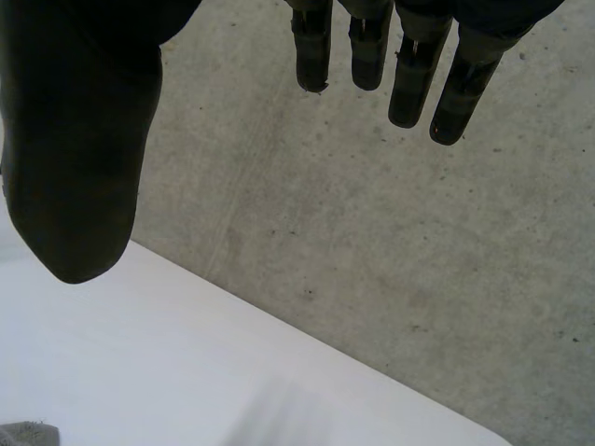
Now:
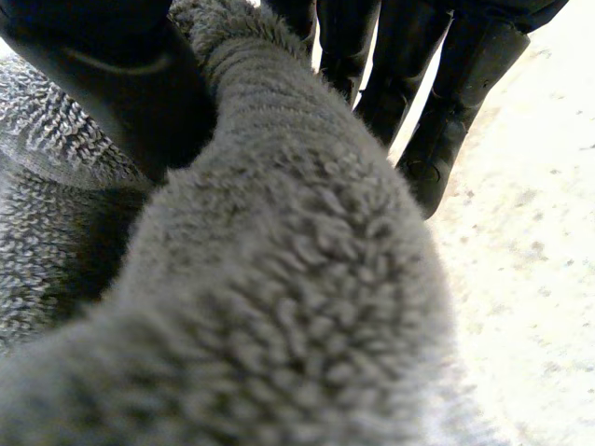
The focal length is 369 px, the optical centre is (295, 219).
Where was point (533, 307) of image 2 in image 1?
[380, 183]
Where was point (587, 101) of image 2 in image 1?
out of view
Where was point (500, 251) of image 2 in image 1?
[349, 141]
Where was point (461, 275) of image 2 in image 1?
[321, 169]
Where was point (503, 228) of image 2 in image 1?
[349, 119]
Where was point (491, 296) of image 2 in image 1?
[348, 181]
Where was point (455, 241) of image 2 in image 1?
[312, 139]
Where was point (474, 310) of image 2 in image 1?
[336, 196]
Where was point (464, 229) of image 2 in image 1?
[318, 127]
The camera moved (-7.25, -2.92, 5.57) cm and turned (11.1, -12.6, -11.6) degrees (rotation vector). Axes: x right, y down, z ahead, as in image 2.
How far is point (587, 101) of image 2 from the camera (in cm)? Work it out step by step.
Same point in image 1: out of view, so can't triangulate
Estimated depth: about 56.9 cm
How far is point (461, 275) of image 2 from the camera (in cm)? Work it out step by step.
Same point in image 1: (321, 169)
Lens distortion: small
Corrected for the turn = (321, 169) rotated by (-11.1, 12.6, 11.6) degrees = (407, 255)
Shift in x = 407 - 461 = -54 px
Pixels from centre = 407 - 295 = 112 px
Depth = (focal length * move right - pixels from centre * move ahead) / shift = (369 * (-7.25) - 112 * 5.57) / (-54) = (-2675.25 - 623.84) / (-54) = -3299.09 / (-54) = 61.1 cm
